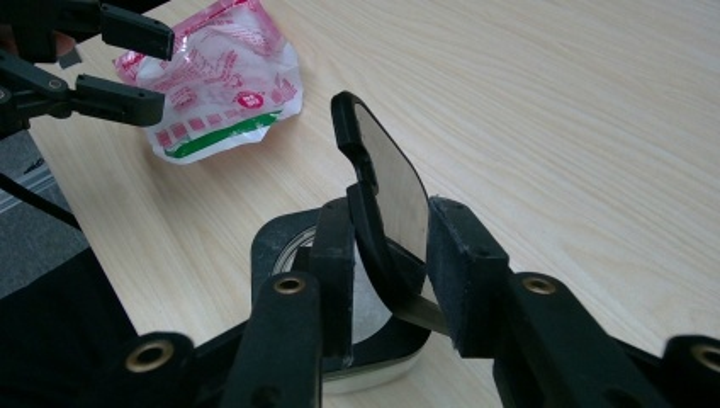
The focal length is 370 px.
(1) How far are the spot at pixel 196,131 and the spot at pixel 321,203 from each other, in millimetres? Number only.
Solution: 103
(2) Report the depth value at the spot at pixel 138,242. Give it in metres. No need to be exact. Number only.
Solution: 0.27
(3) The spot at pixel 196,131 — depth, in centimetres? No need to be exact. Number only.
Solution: 26
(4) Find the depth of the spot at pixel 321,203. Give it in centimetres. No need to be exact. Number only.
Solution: 28
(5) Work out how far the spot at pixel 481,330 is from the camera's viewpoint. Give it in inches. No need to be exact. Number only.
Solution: 3
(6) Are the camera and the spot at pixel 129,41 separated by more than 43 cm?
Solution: no
